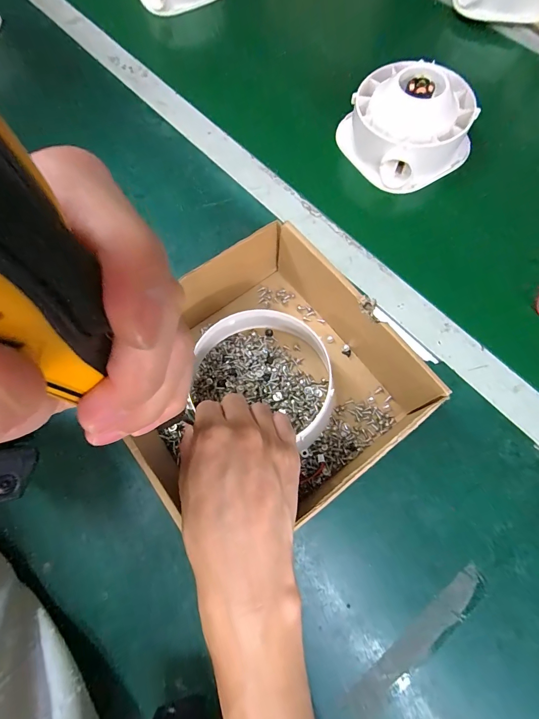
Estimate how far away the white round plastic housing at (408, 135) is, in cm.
37.9
